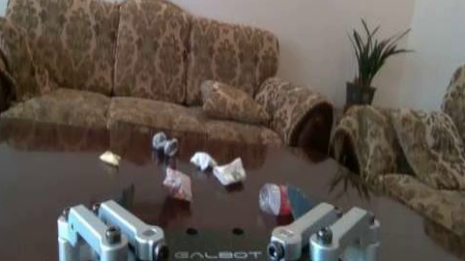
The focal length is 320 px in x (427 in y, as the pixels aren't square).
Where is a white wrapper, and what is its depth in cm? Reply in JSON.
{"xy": [232, 173], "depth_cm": 104.7}
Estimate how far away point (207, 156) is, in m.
1.129
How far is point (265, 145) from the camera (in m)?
1.519
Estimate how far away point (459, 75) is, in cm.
192.5
